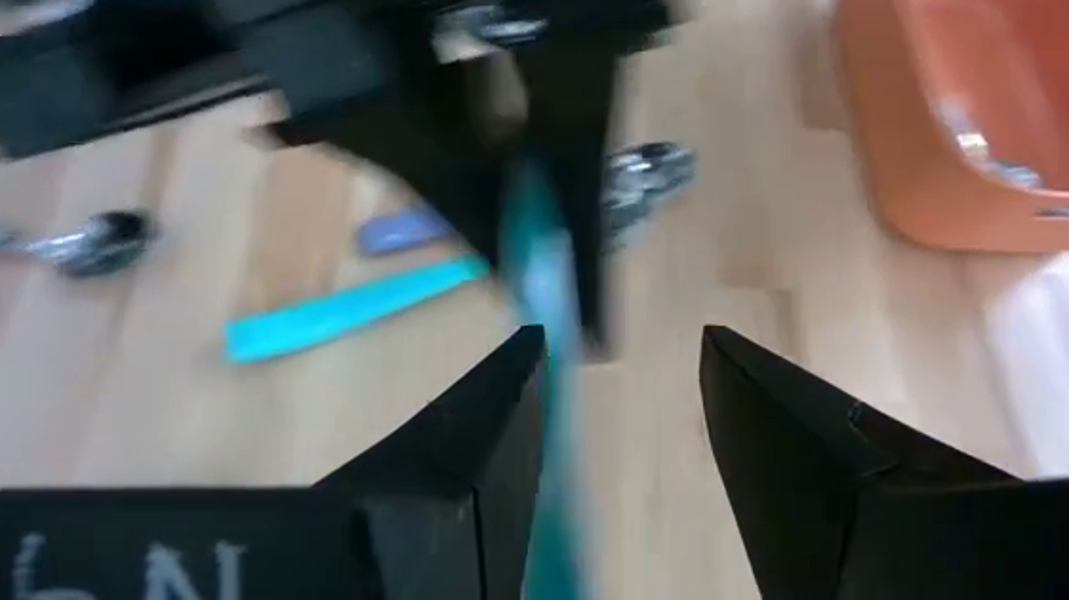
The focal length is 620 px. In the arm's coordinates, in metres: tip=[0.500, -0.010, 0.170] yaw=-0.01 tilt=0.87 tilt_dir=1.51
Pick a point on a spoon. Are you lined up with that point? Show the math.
Spoon: at (96, 250)
Where the gripper would land if lowered vertically: (580, 493)
Offset right in the picture: about -0.213 m
Offset up in the picture: about 0.093 m
Picture right, in the arm's axes = (cos(yaw), sin(yaw)) = (cos(-0.01), sin(-0.01)) = (1.000, -0.010)
Picture up, in the arm's axes = (-sin(yaw), cos(yaw)) = (0.010, 1.000)
Move = offset right * picture right + offset up * picture up = -0.213 * (1.000, -0.010) + 0.093 * (0.010, 1.000) = (-0.212, 0.095) m
Goal = tip + move = (0.500, -0.010) + (-0.212, 0.095) = (0.288, 0.085) m
Length of the move = sqrt((-0.212)^2 + 0.095^2) = 0.232 m
Lined up (within 0.02 m)? 0.232 >= 0.02, so no
